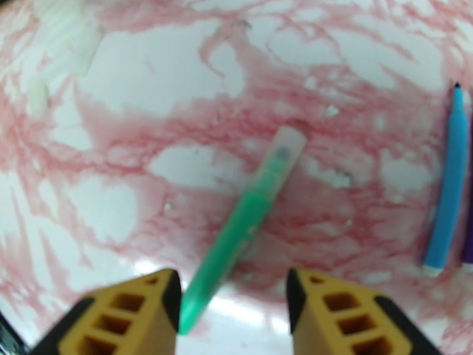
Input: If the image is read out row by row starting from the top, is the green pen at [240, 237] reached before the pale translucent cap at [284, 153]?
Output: No.
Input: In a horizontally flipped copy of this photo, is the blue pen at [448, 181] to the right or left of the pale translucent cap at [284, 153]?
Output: Left.
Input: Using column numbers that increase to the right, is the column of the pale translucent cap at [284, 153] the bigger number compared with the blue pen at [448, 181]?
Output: No.
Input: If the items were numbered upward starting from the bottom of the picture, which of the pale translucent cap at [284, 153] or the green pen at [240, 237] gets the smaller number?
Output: The green pen.
